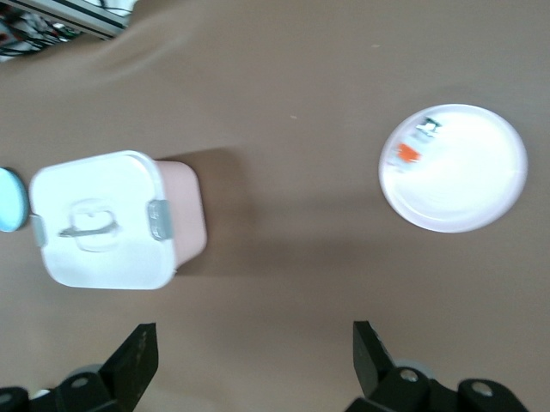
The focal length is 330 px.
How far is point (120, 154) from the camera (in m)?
0.54
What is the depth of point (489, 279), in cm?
49.2
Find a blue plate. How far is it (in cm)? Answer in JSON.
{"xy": [14, 201], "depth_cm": 92.7}
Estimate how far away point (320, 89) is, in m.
0.55
